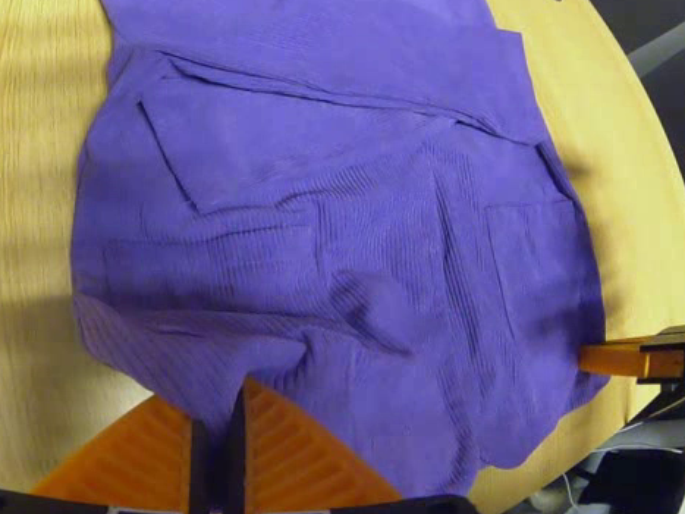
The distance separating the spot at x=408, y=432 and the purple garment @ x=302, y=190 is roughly 20.7 cm.
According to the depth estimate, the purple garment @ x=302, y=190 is 31.9 cm from the camera.
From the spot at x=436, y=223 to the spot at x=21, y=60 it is 34.1 cm.
